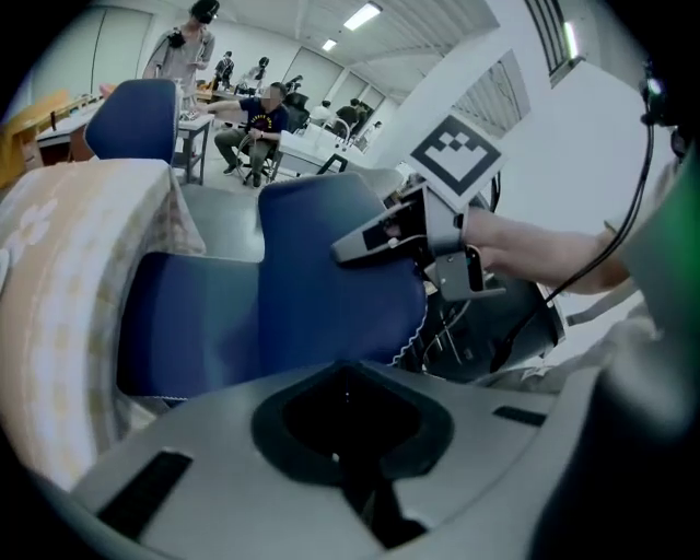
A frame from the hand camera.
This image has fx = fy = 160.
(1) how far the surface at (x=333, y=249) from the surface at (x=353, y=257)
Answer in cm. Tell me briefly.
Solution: About 2.9 cm apart.
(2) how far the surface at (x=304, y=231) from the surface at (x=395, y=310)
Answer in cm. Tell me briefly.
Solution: That's roughly 18.8 cm.
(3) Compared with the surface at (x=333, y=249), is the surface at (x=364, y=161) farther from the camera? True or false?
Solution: true
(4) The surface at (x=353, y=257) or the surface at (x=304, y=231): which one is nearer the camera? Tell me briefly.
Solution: The surface at (x=353, y=257), it seems.
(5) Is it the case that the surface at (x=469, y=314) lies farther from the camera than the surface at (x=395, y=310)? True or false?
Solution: true
